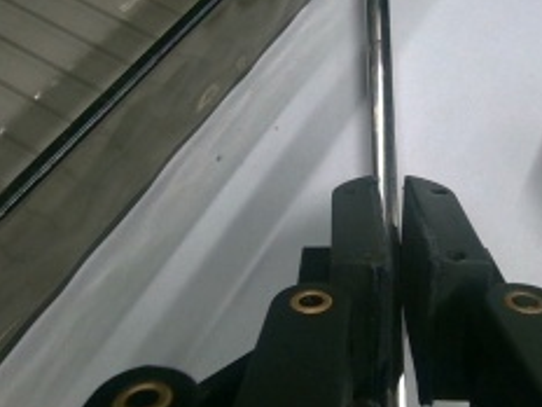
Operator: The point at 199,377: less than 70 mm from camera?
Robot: nope
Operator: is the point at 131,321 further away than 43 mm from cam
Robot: yep
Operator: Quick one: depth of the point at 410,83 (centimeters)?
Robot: roughly 13 cm
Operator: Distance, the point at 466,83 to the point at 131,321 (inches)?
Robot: roughly 4 in
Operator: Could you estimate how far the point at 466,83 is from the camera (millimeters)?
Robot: roughly 130 mm
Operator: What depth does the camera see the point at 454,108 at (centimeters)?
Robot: roughly 13 cm
